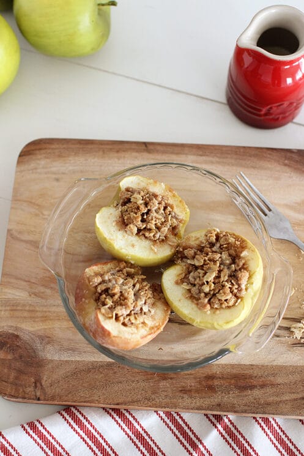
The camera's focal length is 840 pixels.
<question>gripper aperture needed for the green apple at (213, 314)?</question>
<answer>79 mm.</answer>
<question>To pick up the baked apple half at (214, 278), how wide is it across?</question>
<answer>80 mm.</answer>
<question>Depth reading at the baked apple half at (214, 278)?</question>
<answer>661 mm.</answer>
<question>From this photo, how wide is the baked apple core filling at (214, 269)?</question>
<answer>58 mm.</answer>
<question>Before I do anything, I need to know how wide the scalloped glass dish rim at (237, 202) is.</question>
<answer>208 mm.</answer>
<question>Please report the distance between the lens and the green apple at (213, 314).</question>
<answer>657 mm.</answer>
